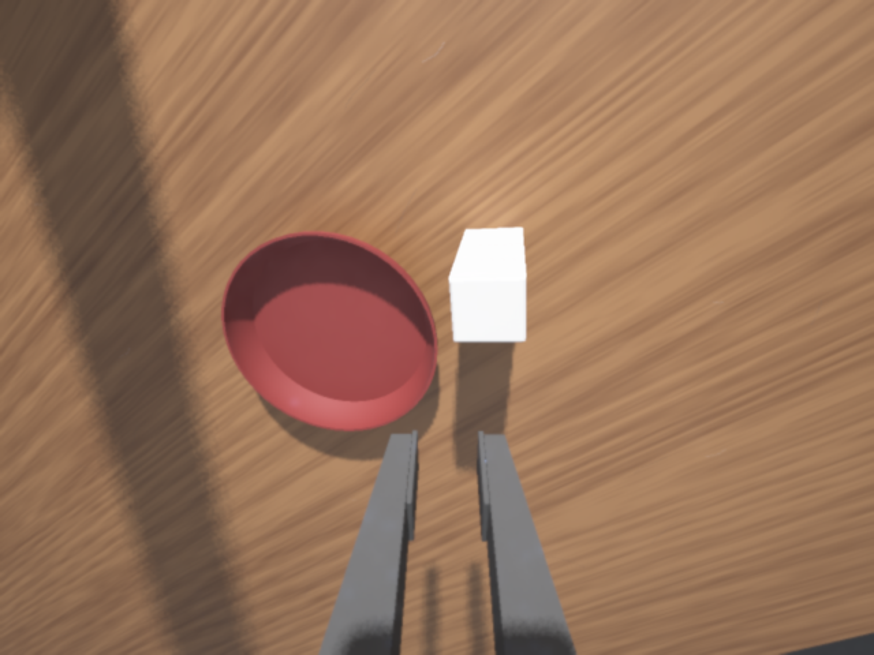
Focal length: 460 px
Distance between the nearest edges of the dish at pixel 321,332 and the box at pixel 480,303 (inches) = 0.7
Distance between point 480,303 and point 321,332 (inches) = 4.3
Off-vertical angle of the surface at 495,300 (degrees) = 90
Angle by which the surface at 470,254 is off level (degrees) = 90
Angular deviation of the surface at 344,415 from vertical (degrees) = 23
